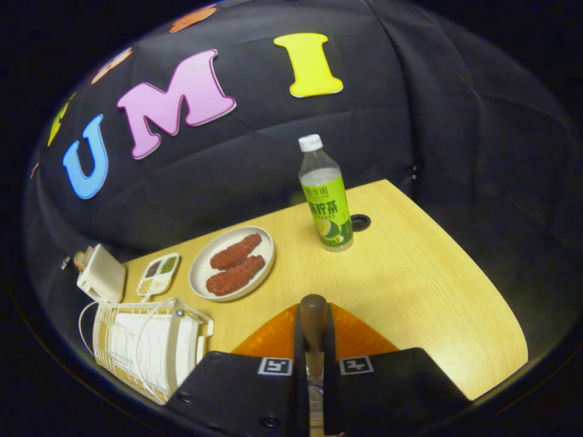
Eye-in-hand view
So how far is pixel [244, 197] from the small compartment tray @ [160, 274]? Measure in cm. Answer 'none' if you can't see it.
Around 35.4 cm.

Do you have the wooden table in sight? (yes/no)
yes

